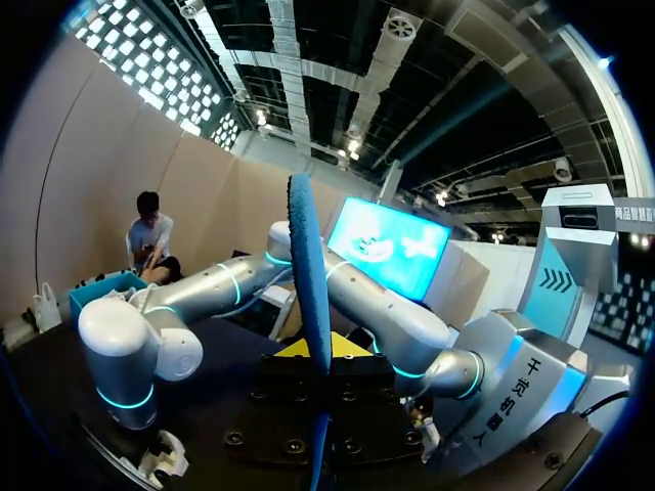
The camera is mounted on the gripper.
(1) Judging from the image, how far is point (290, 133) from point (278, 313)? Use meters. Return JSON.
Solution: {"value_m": 6.72}
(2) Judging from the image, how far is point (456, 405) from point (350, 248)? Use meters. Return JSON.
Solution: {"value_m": 1.70}
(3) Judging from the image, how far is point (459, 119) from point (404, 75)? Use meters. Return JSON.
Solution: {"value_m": 1.31}
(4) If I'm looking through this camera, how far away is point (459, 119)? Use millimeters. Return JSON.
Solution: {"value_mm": 2904}
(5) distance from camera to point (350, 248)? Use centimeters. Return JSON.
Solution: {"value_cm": 201}
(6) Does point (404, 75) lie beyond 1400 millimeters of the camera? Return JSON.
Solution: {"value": true}
